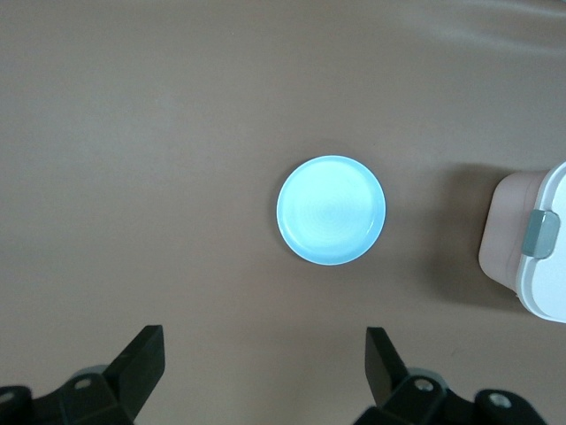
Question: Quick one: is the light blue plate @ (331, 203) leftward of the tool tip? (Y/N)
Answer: N

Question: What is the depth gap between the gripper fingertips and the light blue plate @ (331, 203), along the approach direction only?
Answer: 43.4 centimetres

